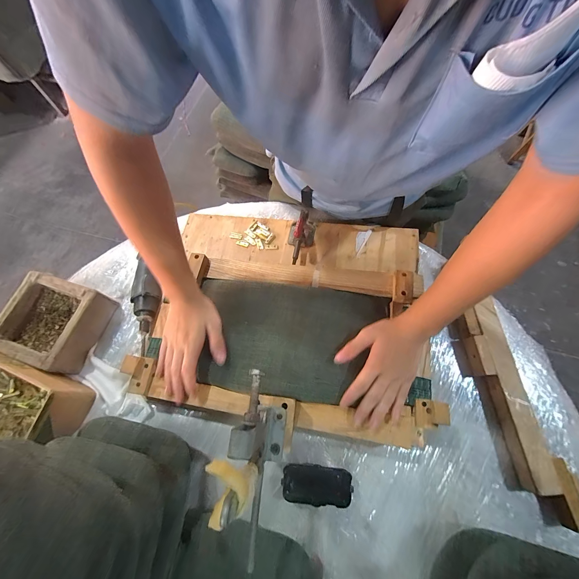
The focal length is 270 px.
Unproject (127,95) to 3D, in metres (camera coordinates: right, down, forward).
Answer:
(-0.144, -0.173, 0.241)

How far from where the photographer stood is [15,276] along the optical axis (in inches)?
61.85

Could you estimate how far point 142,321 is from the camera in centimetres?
54.4

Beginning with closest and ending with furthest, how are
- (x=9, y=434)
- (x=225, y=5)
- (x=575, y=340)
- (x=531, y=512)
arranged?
(x=225, y=5)
(x=531, y=512)
(x=9, y=434)
(x=575, y=340)

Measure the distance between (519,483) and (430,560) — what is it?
0.183 m

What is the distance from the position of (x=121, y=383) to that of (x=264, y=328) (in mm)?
311

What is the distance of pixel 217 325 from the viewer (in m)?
0.469

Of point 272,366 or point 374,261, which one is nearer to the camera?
point 272,366

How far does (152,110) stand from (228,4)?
116mm

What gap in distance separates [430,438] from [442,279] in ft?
0.929

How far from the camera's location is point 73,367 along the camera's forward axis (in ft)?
1.747

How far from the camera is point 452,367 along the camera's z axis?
0.506m

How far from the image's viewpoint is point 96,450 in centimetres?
37.7

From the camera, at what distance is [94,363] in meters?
0.535

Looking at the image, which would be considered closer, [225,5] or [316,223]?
[225,5]

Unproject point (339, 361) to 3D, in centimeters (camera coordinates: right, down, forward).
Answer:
(8.1, 11.7, 43.7)

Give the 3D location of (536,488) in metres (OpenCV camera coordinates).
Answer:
(0.364, 0.293, 0.398)

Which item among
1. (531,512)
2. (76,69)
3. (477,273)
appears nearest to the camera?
(76,69)

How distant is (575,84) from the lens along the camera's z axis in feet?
0.638

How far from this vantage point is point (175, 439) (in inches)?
17.27

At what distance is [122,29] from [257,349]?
40.6cm

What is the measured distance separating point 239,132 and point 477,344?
0.932 m

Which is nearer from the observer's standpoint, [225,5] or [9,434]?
[225,5]
